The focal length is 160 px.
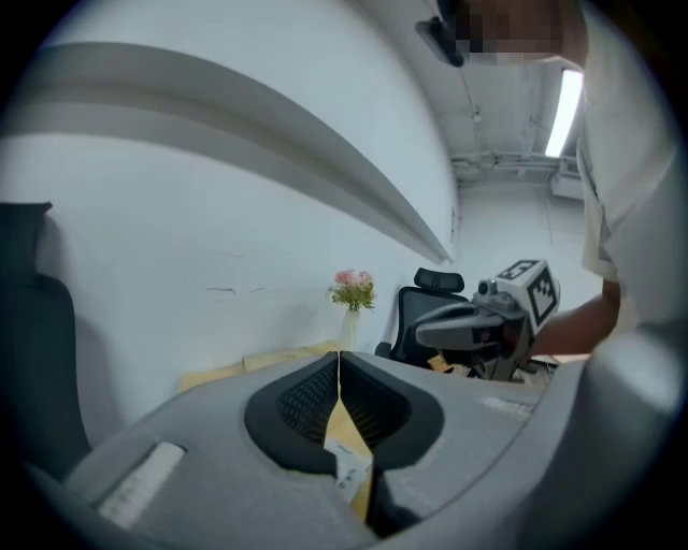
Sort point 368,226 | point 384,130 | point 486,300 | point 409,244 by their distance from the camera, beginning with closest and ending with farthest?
point 486,300, point 384,130, point 368,226, point 409,244

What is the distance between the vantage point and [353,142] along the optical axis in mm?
446

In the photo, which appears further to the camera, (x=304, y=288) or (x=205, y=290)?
(x=304, y=288)

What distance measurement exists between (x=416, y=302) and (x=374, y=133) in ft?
3.558

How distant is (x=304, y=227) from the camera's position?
563 mm

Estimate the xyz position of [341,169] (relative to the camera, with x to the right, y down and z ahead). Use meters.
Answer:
(-0.011, -0.432, 0.604)

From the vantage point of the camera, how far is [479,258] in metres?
2.522

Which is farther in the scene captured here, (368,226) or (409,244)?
(409,244)

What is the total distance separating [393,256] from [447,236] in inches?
53.36

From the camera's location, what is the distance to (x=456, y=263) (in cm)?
279.3

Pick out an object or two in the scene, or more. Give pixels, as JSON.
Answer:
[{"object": "pack", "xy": [350, 467]}]

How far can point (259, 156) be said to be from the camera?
1.308ft

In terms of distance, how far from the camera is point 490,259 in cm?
239.5

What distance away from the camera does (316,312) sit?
2.134 feet

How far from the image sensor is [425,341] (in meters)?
0.165

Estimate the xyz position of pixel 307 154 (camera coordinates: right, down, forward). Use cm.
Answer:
(-13.3, -44.3, 51.6)

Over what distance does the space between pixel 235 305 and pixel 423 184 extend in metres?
1.256

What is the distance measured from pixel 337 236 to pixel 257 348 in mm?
526
